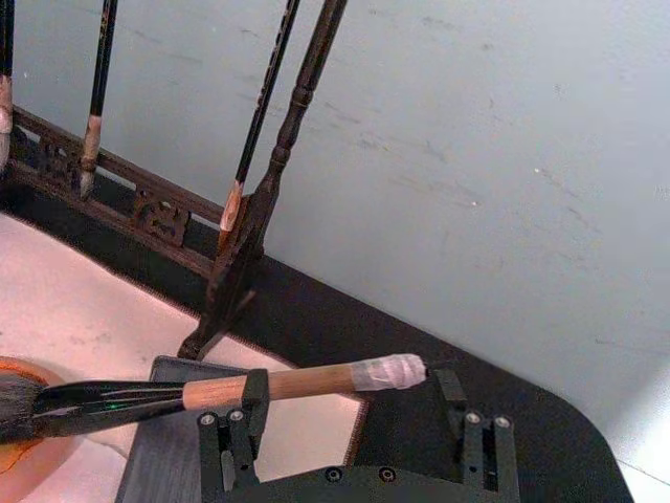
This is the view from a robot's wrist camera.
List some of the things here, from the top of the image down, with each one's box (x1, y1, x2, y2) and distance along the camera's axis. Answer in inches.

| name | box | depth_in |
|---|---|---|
| dark wooden brush stand | [0, 0, 347, 359] | 12.6 |
| calligraphy brush | [80, 0, 117, 199] | 11.8 |
| calligraphy brush | [218, 0, 299, 255] | 11.3 |
| white felt mat | [0, 213, 362, 480] | 12.2 |
| calligraphy brush | [0, 354, 427, 444] | 7.7 |
| orange bowl | [0, 356, 76, 503] | 8.2 |

